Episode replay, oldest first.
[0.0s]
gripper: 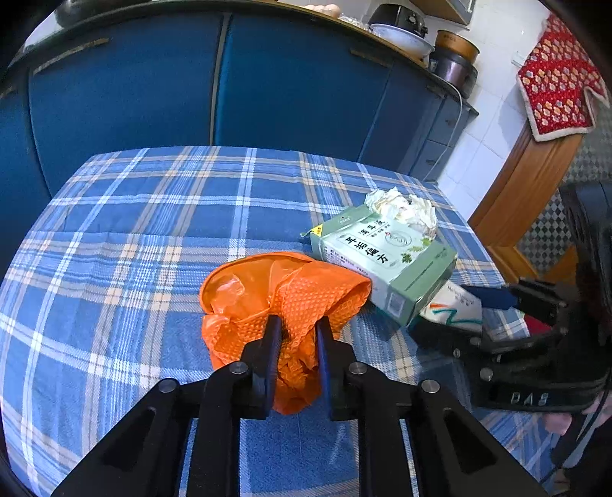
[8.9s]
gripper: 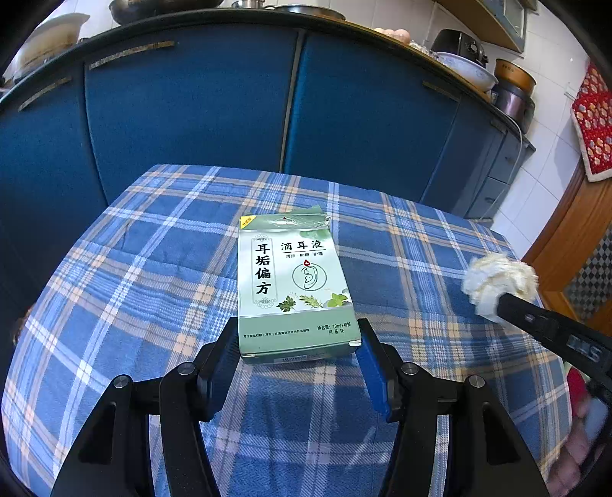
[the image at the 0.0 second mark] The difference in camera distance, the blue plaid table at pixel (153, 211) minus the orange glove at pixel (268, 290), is two inches.
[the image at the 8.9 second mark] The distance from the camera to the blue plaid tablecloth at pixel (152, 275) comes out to six inches.
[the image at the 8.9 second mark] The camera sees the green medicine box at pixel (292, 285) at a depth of five inches.
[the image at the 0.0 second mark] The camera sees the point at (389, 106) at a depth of twenty-three inches.
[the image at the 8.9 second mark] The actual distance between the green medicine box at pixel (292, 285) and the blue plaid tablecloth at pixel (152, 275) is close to four inches.
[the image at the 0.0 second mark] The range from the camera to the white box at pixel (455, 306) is six inches.
